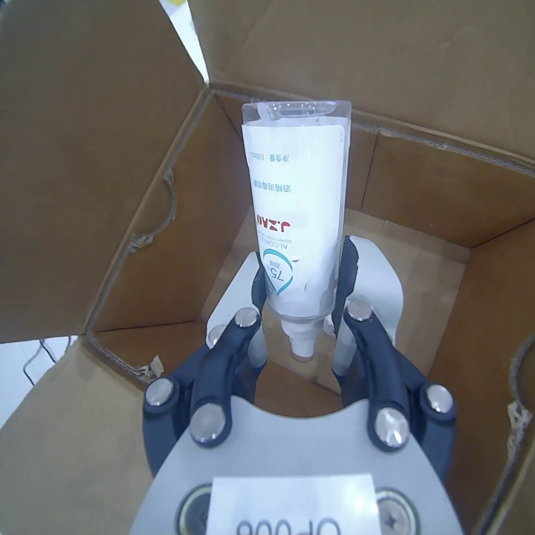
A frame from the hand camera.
The white label at x=295, y=193 is roughly 4 centimetres across.
Physically, the white label at x=295, y=193 is about 8 centimetres in length.
The white label at x=295, y=193 has a depth from the camera of 9 centimetres.
